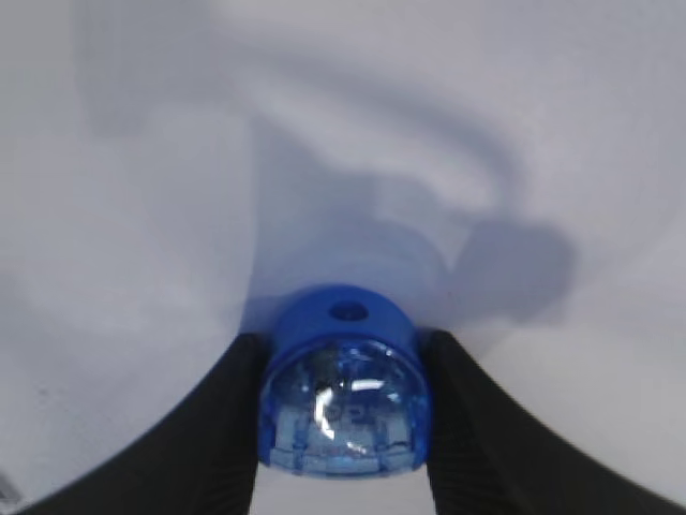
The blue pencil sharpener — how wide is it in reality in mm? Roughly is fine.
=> 31 millimeters
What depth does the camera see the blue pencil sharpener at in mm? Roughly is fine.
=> 100 millimeters
